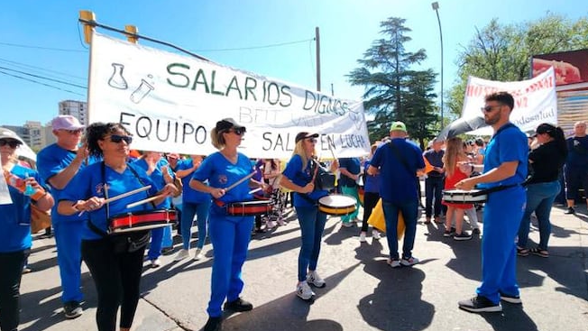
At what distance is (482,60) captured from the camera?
31281 millimetres

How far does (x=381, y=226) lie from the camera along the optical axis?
5.64 m

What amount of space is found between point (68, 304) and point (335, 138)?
3.89 m

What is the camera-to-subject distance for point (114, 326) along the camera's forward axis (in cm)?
255

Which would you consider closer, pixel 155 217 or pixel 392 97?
pixel 155 217

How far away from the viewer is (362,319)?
317 cm

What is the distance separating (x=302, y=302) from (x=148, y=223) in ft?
6.31

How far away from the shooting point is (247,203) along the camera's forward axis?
3.08 meters

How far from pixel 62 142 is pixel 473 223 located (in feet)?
20.6

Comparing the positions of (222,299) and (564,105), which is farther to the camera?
(564,105)

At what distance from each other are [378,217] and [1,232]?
15.8 feet

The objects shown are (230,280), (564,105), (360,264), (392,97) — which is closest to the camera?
(230,280)

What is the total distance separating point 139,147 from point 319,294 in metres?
2.47

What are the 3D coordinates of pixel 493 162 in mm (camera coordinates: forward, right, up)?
(3089, 1910, 25)

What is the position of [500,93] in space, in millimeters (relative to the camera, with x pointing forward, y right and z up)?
(3099, 1981, 689)

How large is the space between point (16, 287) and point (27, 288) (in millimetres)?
2078

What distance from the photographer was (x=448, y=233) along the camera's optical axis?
6006 millimetres

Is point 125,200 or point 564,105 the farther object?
point 564,105

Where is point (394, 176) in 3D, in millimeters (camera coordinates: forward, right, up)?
(4369, 1342, -145)

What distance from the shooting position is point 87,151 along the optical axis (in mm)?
2796

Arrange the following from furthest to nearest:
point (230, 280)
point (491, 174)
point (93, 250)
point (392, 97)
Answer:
point (392, 97)
point (230, 280)
point (491, 174)
point (93, 250)

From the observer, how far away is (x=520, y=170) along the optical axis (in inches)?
120

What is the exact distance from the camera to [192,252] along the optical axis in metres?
5.80
